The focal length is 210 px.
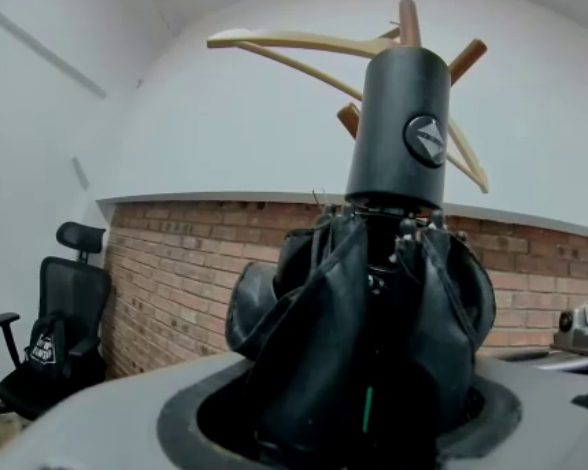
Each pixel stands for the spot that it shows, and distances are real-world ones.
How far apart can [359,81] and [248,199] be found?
1.773 ft

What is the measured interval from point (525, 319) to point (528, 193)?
1.288ft

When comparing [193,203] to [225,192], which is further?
[193,203]

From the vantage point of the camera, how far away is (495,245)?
436 mm

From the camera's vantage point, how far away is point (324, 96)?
59.8cm

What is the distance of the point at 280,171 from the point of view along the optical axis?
23.47 inches

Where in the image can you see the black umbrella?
(362, 336)

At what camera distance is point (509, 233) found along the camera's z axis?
1.386 feet

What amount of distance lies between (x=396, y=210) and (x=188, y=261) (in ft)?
3.056

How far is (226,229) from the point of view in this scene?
2.660 feet

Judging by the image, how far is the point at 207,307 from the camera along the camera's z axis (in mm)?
781

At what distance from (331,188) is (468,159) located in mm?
331

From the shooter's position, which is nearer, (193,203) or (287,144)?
(287,144)

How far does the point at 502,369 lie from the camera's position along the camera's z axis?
4.2 centimetres

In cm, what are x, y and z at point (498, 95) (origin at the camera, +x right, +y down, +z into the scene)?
(59.0, -45.5, 37.2)

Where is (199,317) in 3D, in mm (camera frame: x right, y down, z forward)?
(-387, 320, 790)

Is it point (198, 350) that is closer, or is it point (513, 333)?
point (513, 333)

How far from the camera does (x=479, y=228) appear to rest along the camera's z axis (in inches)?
18.41
